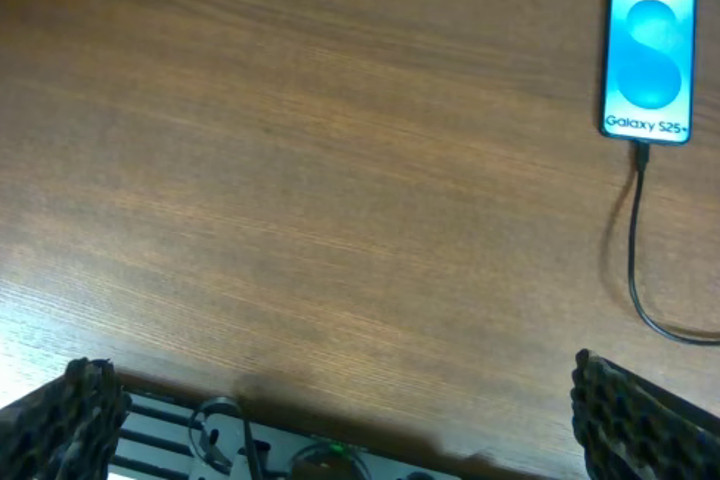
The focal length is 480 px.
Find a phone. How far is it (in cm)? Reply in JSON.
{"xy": [651, 31], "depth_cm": 41.9}
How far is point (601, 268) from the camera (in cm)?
40.1
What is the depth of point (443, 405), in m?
0.386
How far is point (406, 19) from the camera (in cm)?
42.8
